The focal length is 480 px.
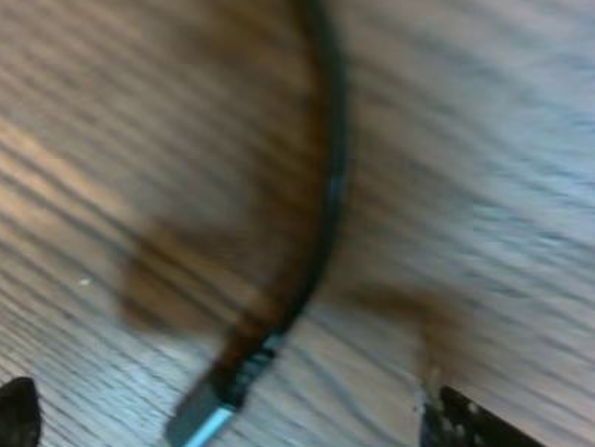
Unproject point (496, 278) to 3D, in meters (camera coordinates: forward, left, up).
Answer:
(0.103, -0.040, -0.011)

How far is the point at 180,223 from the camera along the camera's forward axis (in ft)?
0.35

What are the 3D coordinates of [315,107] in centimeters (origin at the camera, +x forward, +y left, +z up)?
(10.0, -0.3, 2.4)

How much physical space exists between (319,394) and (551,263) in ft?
0.18

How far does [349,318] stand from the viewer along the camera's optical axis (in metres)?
0.11

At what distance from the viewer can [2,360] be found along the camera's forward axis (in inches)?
4.58

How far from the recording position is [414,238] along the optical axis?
103mm

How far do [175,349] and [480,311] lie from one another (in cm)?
6.8

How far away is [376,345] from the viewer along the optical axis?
107 mm

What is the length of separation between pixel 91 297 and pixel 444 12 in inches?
3.85

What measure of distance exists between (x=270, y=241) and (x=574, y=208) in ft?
0.20

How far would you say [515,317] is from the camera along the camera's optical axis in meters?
0.10

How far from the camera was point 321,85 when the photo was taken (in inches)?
3.91

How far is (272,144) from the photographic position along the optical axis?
10.2 cm

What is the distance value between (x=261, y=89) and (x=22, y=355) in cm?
9.0

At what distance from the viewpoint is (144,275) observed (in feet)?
0.36

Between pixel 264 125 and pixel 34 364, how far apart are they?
8.4 centimetres

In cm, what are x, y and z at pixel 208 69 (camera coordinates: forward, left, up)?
(10.0, 1.9, 3.2)
